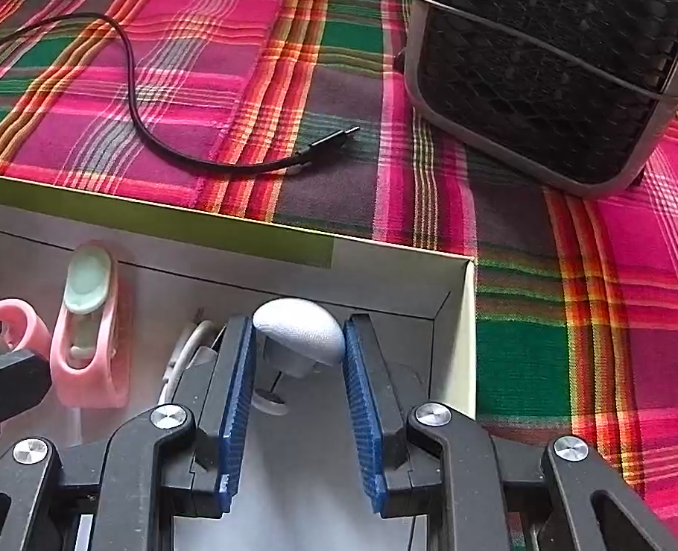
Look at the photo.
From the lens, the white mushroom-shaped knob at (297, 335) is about 11 cm away.
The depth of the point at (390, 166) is 19 cm.
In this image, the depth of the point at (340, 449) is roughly 12 cm.
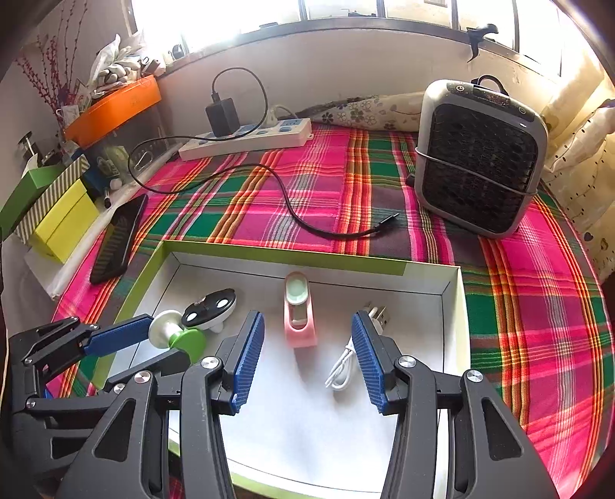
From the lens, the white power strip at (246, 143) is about 35 cm away.
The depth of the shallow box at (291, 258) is 16 cm.
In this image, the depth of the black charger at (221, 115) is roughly 34 cm.
